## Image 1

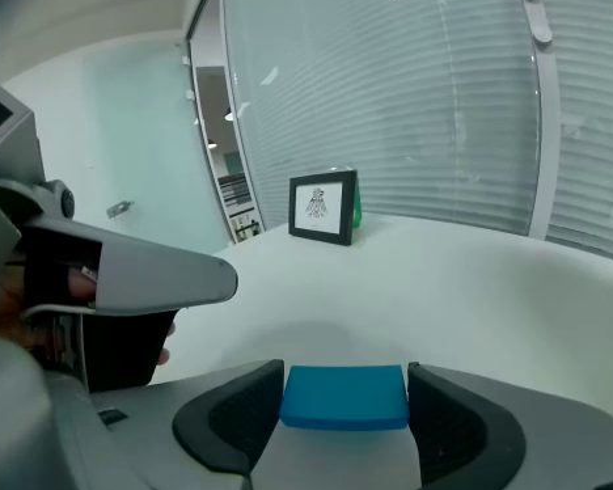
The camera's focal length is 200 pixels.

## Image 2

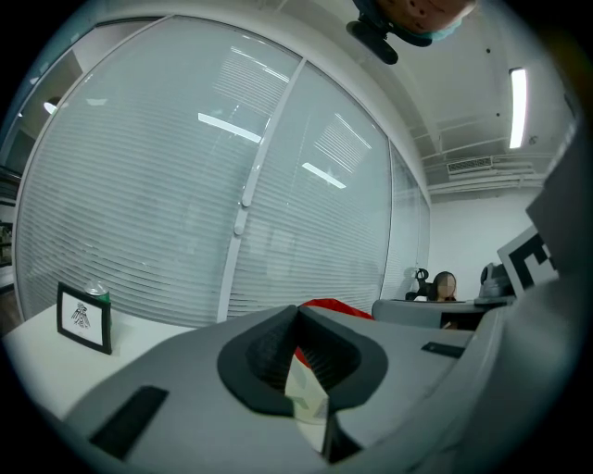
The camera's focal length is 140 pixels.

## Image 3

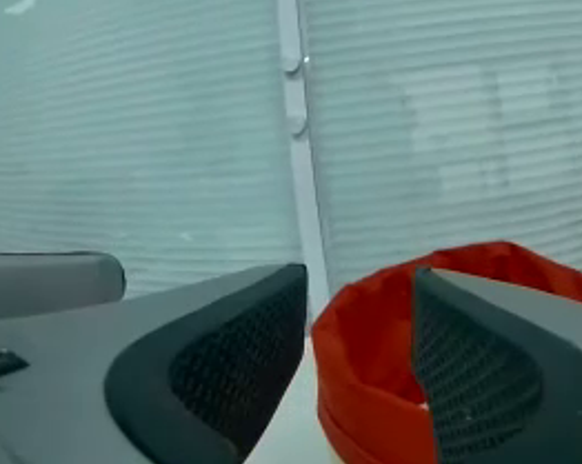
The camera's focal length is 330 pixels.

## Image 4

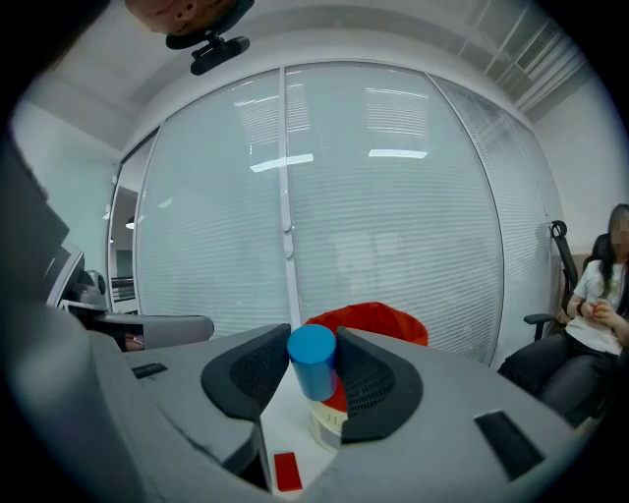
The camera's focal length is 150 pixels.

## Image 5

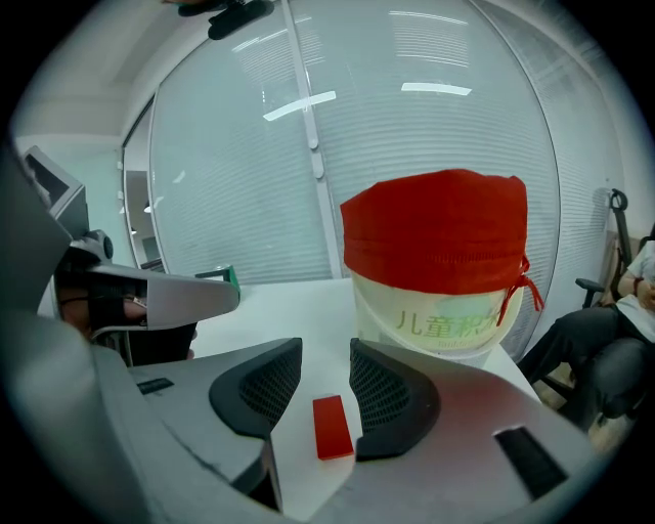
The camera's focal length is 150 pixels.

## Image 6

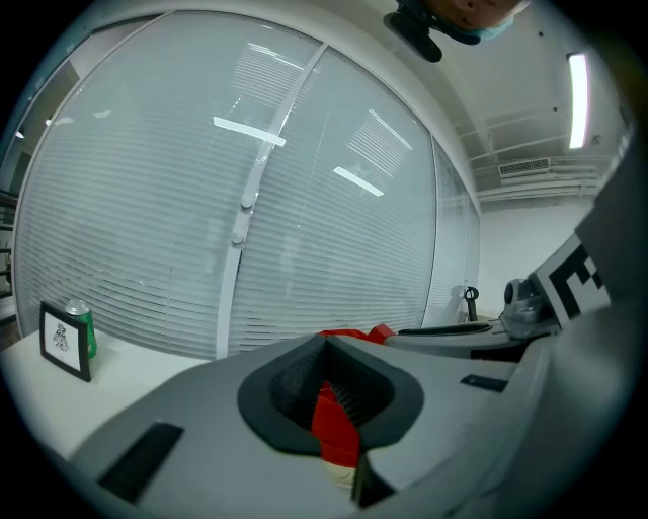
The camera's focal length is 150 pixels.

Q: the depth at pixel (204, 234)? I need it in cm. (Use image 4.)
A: Roughly 55.3 centimetres from the viewpoint.
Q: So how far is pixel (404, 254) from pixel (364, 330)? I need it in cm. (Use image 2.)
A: Around 155.5 centimetres.
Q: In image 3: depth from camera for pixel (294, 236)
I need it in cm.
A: I'd say 54.6 centimetres.
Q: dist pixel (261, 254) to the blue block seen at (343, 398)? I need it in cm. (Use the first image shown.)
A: About 29.6 centimetres apart.
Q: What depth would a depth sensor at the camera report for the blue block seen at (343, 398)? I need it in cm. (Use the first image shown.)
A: It's about 7.3 centimetres away.
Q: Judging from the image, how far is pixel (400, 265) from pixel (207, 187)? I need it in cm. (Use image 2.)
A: About 155.6 centimetres, straight-line.
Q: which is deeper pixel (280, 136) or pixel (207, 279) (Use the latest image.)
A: That's pixel (280, 136).
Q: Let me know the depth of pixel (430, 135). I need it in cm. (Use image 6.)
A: I'd say 93.2 centimetres.
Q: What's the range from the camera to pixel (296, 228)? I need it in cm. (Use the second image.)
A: Its depth is about 54.2 centimetres.
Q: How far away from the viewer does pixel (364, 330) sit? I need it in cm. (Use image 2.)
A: Pixel (364, 330) sits about 6.3 centimetres away.
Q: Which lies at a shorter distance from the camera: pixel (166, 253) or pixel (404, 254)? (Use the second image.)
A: Pixel (166, 253), by the look of it.
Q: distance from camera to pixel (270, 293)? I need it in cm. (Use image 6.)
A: Depth: 40.6 centimetres.
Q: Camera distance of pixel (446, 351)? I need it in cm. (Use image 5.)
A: 9.1 centimetres or so.
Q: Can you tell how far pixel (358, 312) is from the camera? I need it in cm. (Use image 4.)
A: About 25.3 centimetres from the camera.
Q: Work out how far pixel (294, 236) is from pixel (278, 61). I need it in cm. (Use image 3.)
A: Close to 27.6 centimetres.
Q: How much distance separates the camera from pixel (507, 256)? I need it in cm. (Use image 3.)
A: Close to 22.4 centimetres.
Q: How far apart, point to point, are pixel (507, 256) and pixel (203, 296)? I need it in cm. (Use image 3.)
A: It comes to 22.0 centimetres.
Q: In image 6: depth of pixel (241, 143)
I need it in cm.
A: The camera is 34.6 centimetres from pixel (241, 143).
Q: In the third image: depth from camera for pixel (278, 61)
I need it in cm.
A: Pixel (278, 61) sits about 47.2 centimetres away.
